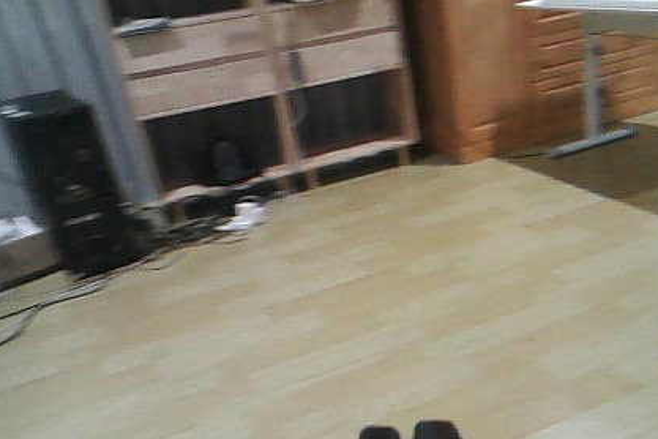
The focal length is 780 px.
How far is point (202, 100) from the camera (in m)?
3.153
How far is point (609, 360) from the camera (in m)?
1.898
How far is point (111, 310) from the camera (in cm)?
256.3
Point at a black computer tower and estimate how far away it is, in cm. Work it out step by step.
Location: (51, 127)
Opposite edges: (38, 93), (108, 271)
Size in pixels = sqrt((108 - 38)**2 + (271 - 93)**2) = 191 px
True size ~ 69.1 cm
Depth = focal length * true size / size in pixels = 780 * 69.1 / 191 = 282.2 cm
